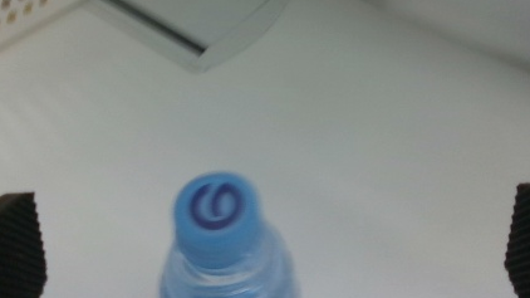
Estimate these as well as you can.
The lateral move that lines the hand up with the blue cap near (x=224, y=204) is 2.0cm to the left.
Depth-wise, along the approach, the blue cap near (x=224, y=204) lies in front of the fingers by 10.3cm.
